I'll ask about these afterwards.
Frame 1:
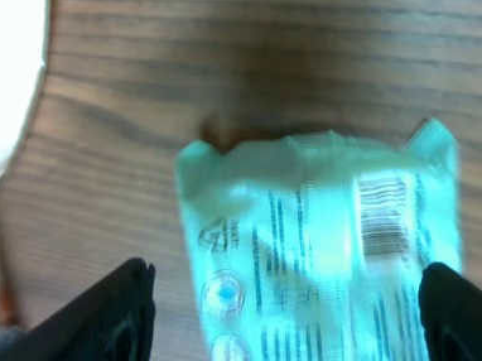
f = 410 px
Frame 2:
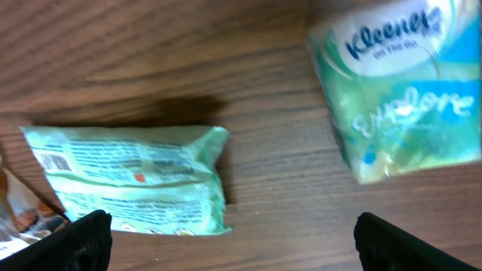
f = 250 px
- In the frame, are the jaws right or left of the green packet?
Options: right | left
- right
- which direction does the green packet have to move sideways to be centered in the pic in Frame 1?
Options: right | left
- left
